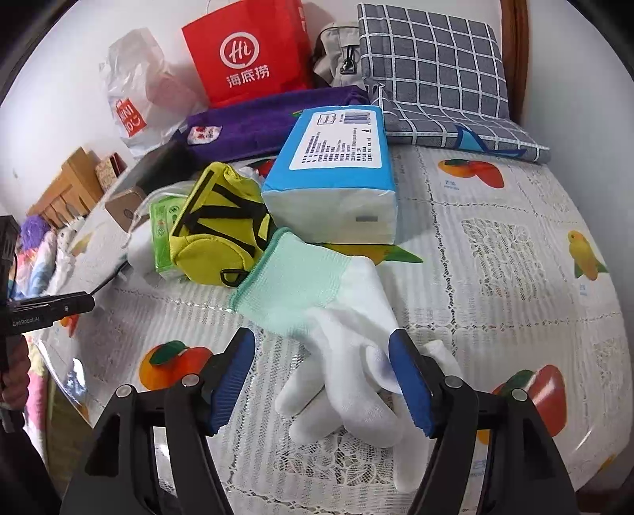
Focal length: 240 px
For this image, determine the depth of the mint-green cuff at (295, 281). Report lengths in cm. ~15.7 centimetres.
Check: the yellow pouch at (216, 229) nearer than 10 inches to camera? Yes.
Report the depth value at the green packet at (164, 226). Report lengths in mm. ~171 millimetres.
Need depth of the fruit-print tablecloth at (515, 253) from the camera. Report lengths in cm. ~15.8 centimetres.
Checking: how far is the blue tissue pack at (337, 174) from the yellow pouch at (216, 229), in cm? ~9.3 centimetres.
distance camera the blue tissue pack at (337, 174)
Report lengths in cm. ~14.9 centimetres.
